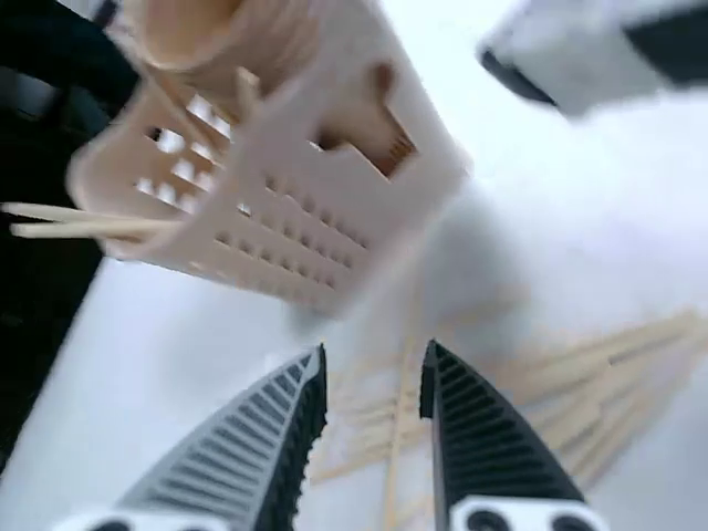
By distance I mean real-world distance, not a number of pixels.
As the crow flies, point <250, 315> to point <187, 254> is 13 cm.
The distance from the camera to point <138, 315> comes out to 39 cm.
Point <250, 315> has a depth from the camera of 33 cm.
